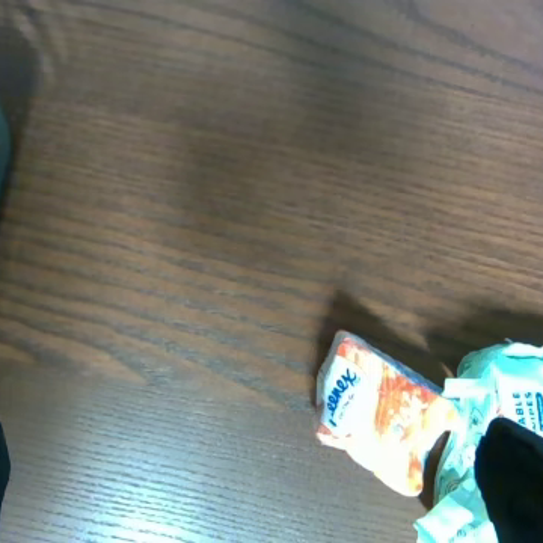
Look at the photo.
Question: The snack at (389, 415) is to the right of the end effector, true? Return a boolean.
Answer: true

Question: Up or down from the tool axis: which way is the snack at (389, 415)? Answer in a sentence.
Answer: To aim directly at the snack at (389, 415), the end effector must shift, in its own frame, down.

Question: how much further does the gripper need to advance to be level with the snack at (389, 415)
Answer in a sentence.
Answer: The forward offset of the snack at (389, 415) from the gripper's fingertips along the gripper's pointing direction is 9.5 cm.

